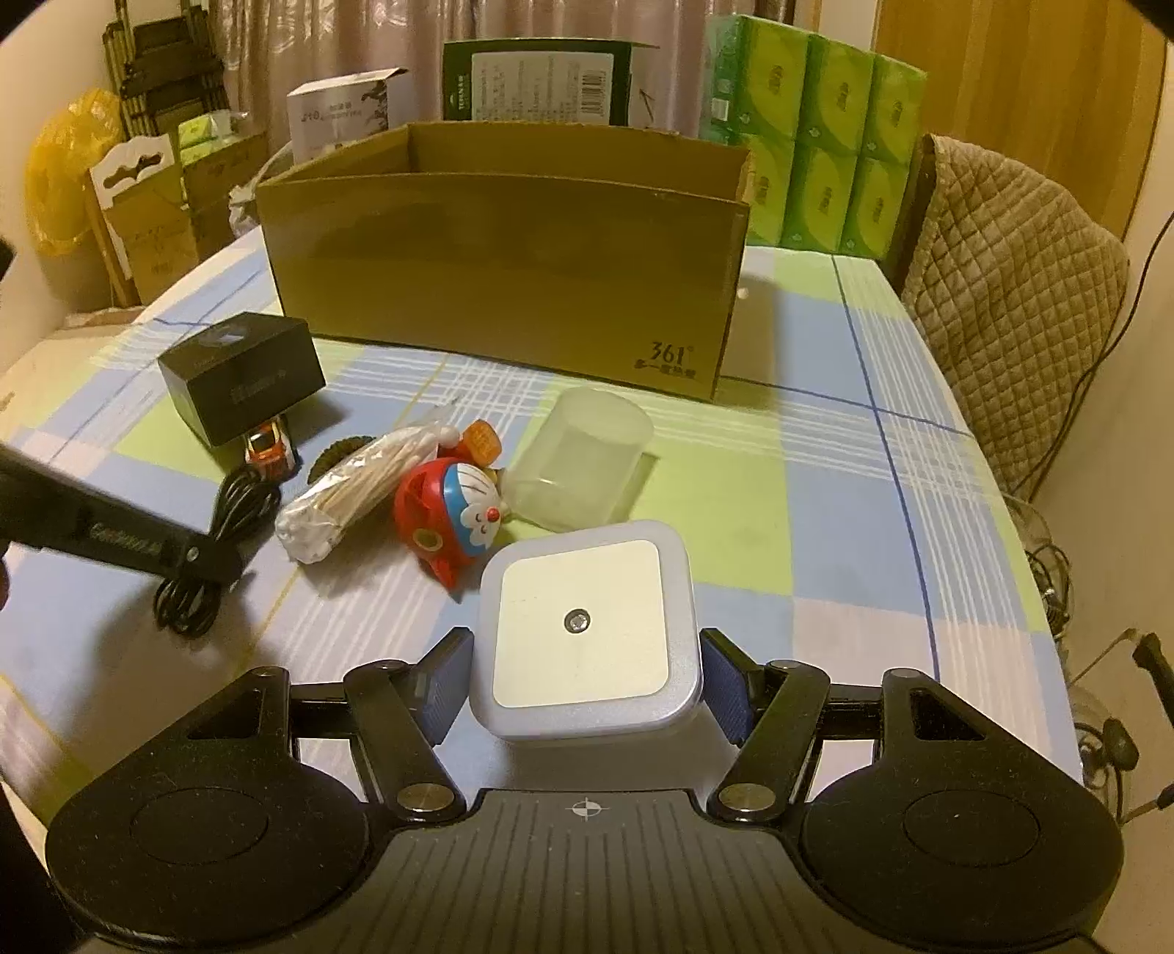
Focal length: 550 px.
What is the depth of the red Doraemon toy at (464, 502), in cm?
22.0
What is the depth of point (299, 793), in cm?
5.3
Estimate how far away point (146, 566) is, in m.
0.160
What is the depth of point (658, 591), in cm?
13.1
